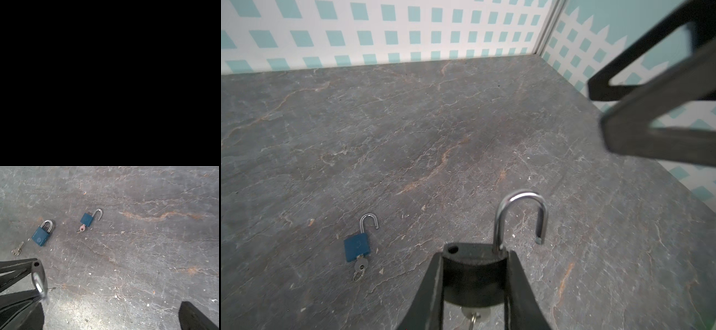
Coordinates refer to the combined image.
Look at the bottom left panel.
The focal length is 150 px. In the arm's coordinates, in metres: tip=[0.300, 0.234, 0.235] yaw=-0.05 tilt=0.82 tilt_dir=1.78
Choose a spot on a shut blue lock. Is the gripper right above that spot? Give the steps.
Shut blue lock: pixel (41, 235)
Spot straight below the gripper: (139, 290)
Gap right in the image ≈ -0.233 m
Gap up in the image ≈ 0.121 m
Image right, in the arm's axes = (cos(yaw), sin(yaw)) = (cos(-0.05), sin(-0.05)) = (0.999, -0.050)
Image up, in the arm's axes = (-sin(yaw), cos(yaw)) = (0.050, 0.999)
Move = gap right × image right + gap up × image up = -0.233 × (0.999, -0.050) + 0.121 × (0.050, 0.999) = (-0.227, 0.133) m
Target = tip + move = (0.300, 0.234) + (-0.227, 0.133) = (0.073, 0.367) m
Length of the move = √((-0.227)² + 0.133²) = 0.263 m
Lined up (within 0.02 m)? 0.263 ≥ 0.02, so no
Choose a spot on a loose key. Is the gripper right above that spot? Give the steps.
Loose key: pixel (17, 248)
Spot straight below the gripper: (139, 290)
Gap right in the image ≈ -0.315 m
Gap up in the image ≈ 0.096 m
Image right, in the arm's axes = (cos(yaw), sin(yaw)) = (cos(-0.05), sin(-0.05)) = (0.999, -0.050)
Image up, in the arm's axes = (-sin(yaw), cos(yaw)) = (0.050, 0.999)
Move = gap right × image right + gap up × image up = -0.315 × (0.999, -0.050) + 0.096 × (0.050, 0.999) = (-0.310, 0.112) m
Target = tip + move = (0.300, 0.234) + (-0.310, 0.112) = (-0.010, 0.346) m
Length of the move = √((-0.310)² + 0.112²) = 0.330 m
Lined up (within 0.02 m)? 0.330 ≥ 0.02, so no
